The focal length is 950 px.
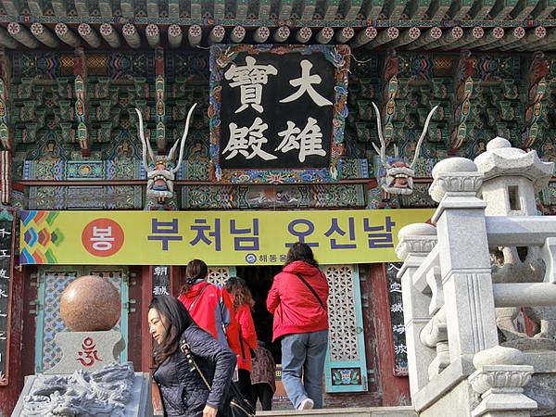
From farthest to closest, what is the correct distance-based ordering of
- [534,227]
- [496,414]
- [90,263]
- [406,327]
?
[90,263], [406,327], [534,227], [496,414]

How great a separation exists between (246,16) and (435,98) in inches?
110

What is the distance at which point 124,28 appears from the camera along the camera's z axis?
34.4ft

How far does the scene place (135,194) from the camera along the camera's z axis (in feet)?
37.8

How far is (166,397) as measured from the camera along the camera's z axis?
16.6 feet

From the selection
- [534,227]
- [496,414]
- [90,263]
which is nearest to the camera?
[496,414]

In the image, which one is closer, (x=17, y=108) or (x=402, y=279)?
(x=402, y=279)

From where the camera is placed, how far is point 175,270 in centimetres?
1125

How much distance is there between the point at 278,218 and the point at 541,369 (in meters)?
6.29

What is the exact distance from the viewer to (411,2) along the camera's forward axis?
10555 mm

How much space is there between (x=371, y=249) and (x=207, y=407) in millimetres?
6736

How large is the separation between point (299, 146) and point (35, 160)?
3.20 m

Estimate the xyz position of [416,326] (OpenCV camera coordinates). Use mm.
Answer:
(1012, 863, 6973)

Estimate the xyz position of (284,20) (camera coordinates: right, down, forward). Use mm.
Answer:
(77, -2082, 10594)

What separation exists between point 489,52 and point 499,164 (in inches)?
216

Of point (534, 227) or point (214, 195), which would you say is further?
point (214, 195)

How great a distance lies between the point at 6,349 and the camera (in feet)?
34.9

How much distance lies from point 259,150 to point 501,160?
5281mm

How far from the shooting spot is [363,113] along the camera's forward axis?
38.8 feet

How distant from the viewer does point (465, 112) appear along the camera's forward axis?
11547 millimetres

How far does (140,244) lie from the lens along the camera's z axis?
11180 millimetres

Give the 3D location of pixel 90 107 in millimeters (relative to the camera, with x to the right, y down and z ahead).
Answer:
(-2276, -1230, 11578)
